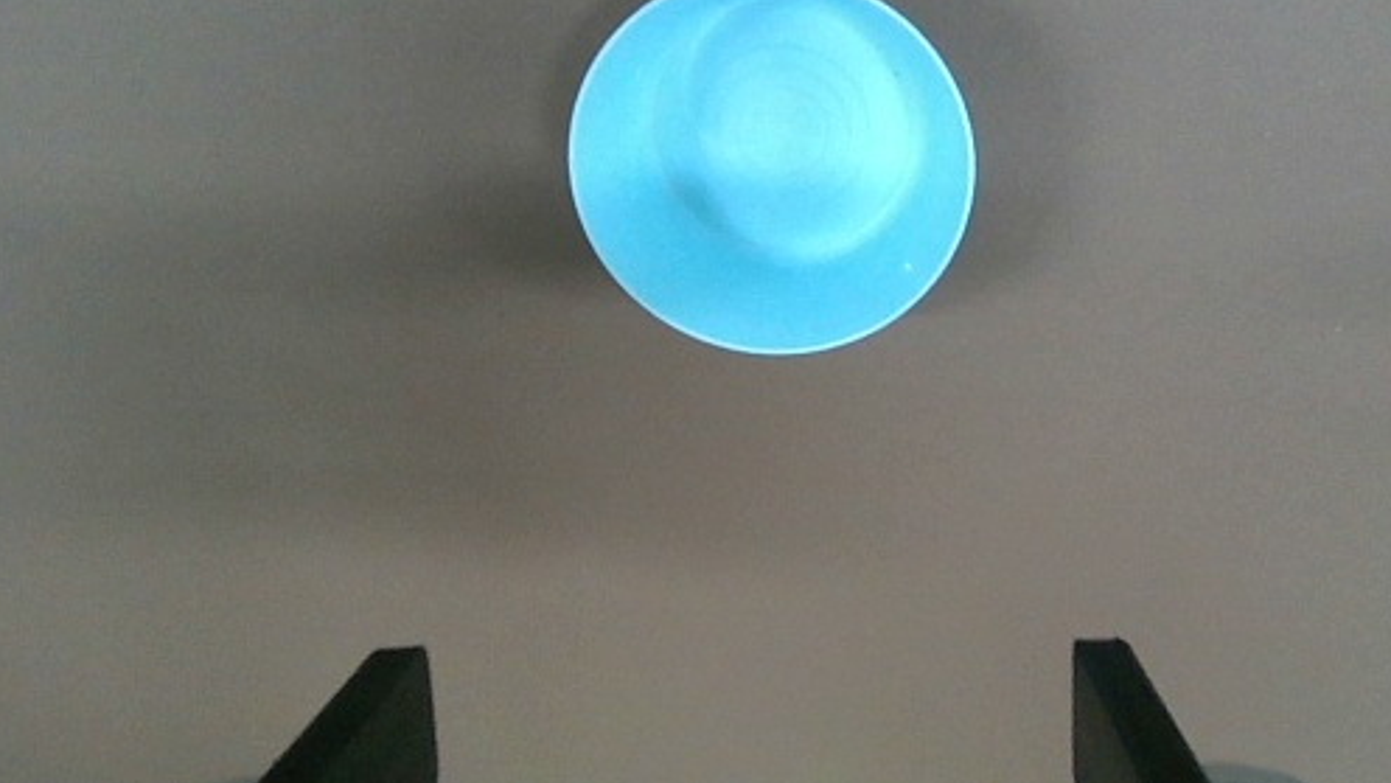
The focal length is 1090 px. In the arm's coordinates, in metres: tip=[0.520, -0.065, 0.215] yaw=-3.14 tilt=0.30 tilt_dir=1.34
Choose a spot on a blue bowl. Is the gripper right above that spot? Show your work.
Blue bowl: at (772, 158)
Going straight down, the gripper lands at: (832, 185)
Error right in the image ~ -0.020 m
Error up in the image ~ 0.009 m
Image right, in the arm's axes = (cos(yaw), sin(yaw)) = (cos(-3.14), sin(-3.14)) = (-1.000, -0.002)
Image up, in the arm's axes = (-sin(yaw), cos(yaw)) = (0.002, -1.000)
Move = error right * image right + error up * image up = -0.020 * (-1.000, -0.002) + 0.009 * (0.002, -1.000) = (0.020, -0.009) m
Goal = tip + move = (0.520, -0.065) + (0.020, -0.009) = (0.540, -0.074) m
Length of the move = sqrt(0.020**2 + (-0.009)**2) = 0.022 m
Lined up (within 0.02 m)? 0.022 >= 0.02, so no
